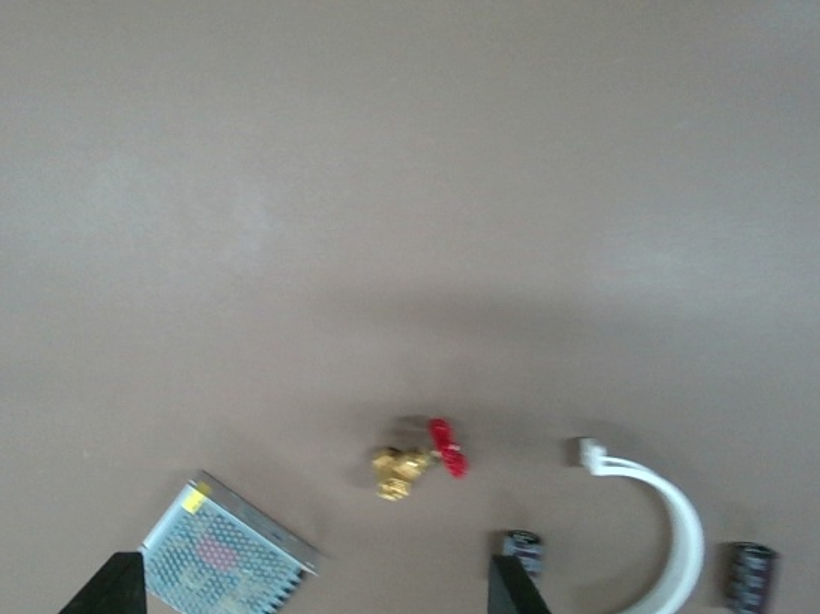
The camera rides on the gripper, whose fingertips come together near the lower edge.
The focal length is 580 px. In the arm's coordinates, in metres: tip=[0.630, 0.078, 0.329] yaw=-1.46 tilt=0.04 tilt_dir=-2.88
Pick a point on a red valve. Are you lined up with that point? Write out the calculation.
Red valve: at (440, 431)
Spot straight below the gripper: (338, 389)
Gap right in the picture ≈ 0.082 m
Gap up in the picture ≈ -0.032 m
Picture right, in the arm's axes = (cos(yaw), sin(yaw)) = (cos(-1.46), sin(-1.46)) = (0.111, -0.994)
Picture up, in the arm's axes = (-sin(yaw), cos(yaw)) = (0.994, 0.111)
Move = gap right × picture right + gap up × picture up = 0.082 × (0.111, -0.994) + (-0.032) × (0.994, 0.111) = (-0.023, -0.085) m
Goal = tip + move = (0.630, 0.078) + (-0.023, -0.085) = (0.607, -0.007) m
Distance to move = √((-0.023)² + (-0.085)²) = 0.088 m
Lined up (within 0.02 m)? 0.088 ≥ 0.02, so no
